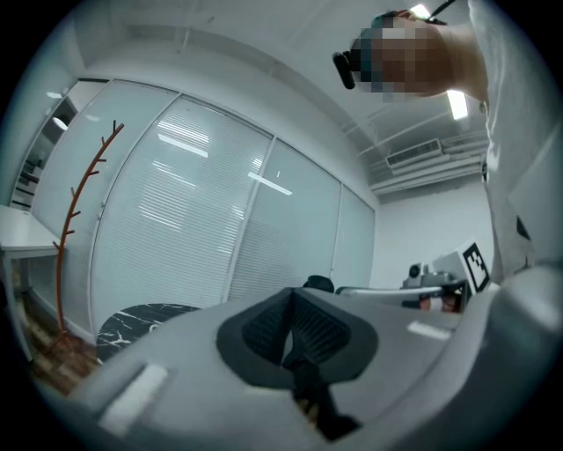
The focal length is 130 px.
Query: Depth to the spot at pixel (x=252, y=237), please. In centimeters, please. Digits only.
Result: 110.6
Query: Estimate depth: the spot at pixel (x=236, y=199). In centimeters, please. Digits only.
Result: 106.9
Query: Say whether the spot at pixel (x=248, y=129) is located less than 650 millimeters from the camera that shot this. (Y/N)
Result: N.
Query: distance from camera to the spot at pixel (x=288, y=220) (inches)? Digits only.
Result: 51.3
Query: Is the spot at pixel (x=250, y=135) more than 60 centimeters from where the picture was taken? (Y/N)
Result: Y.
